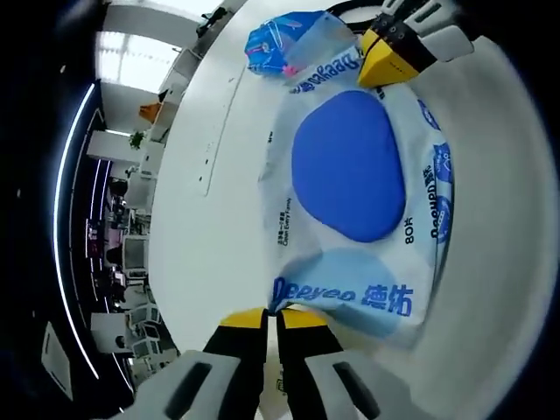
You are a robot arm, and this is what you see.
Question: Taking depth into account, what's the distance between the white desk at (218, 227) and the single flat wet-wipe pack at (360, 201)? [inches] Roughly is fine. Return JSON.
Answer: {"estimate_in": 8}

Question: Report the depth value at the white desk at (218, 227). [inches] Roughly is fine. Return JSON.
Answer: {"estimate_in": 10}

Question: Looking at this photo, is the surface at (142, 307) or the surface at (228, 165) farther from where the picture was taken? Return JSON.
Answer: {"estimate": "surface at (142, 307)"}

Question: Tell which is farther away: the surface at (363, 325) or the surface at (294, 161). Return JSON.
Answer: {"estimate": "surface at (294, 161)"}

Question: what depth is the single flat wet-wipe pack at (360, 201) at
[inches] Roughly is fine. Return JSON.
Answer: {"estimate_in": 4}

